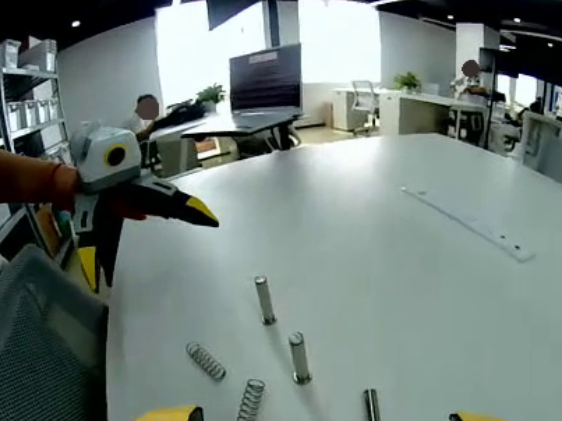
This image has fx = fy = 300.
how far point <339, 346> from point <274, 156>
[cm]
Answer: 68.3 cm
If I drew a straight line from point <301, 152> to point <522, 384>, how long would it be? [cm]
Answer: 79.9 cm
How far is point <520, 290> located from point <433, 80>? [cm]
Answer: 585.8 cm
Which one is closer to the lens, point <301, 152> or point <339, 346>, in this image?
Answer: point <339, 346>
which one closer to camera, point <433, 80> or point <520, 290>?
Answer: point <520, 290>
Looking at this photo, what's the depth of point <377, 411>? [cm]
Answer: 18.4 cm
closest to cam between point <522, 384> and point <274, 156>?
Answer: point <522, 384>
